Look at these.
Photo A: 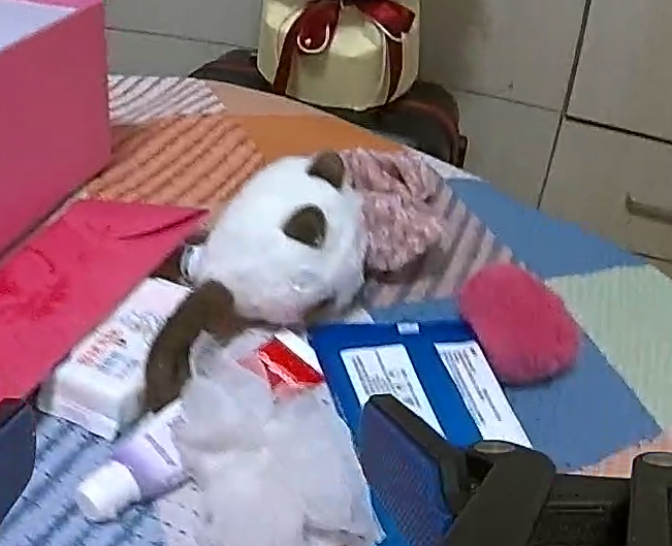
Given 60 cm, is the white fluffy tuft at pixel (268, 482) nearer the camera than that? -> yes
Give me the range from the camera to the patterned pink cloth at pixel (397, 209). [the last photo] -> approximately 40.1 cm
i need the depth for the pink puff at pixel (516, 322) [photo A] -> approximately 35.4 cm
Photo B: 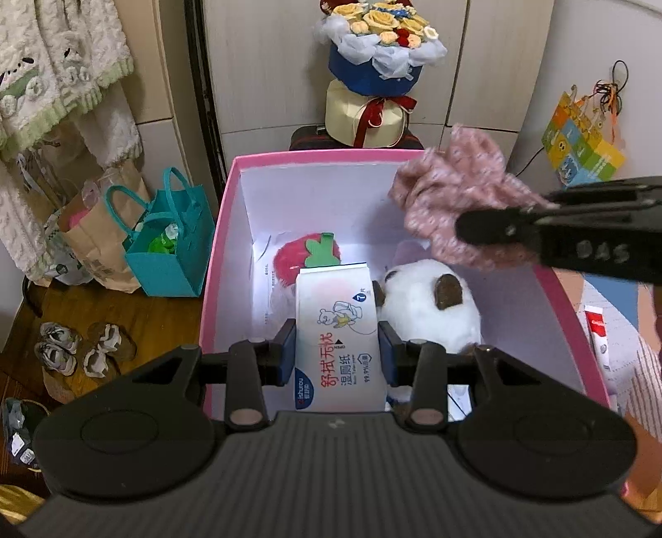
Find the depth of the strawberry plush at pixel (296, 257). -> approximately 25.0 cm
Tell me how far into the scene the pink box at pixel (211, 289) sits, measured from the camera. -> approximately 14.4 cm
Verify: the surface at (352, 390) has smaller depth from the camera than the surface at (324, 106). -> yes
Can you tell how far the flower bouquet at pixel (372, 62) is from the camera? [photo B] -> approximately 48.1 cm
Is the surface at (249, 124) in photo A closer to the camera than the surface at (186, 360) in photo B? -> no
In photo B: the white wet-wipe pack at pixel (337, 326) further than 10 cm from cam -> yes
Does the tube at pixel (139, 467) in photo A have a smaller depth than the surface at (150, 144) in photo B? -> yes
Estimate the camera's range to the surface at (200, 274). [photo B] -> approximately 83.7 cm
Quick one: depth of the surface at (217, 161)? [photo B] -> approximately 65.4 cm
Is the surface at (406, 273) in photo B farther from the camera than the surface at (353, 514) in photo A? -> no
